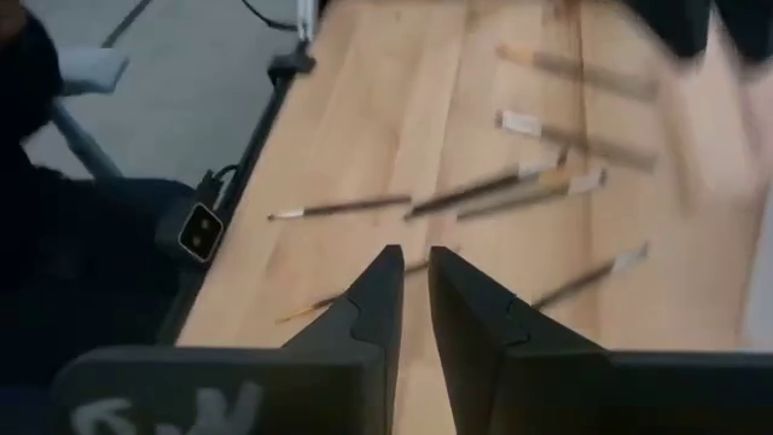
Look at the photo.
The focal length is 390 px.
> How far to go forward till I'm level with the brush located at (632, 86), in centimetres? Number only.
33.3
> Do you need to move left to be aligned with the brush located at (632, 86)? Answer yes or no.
no
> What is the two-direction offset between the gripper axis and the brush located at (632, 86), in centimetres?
25.0 to the right, then 4.4 up
